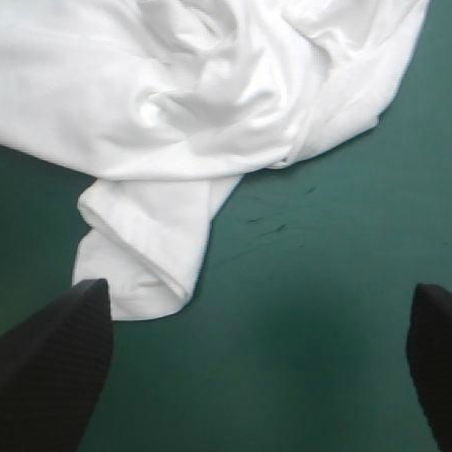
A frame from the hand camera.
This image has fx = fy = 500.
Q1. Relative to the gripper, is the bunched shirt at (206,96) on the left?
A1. yes

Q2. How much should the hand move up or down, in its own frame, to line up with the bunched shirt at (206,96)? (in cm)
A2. 1.1 up

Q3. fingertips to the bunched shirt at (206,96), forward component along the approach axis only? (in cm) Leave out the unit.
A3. 22.7

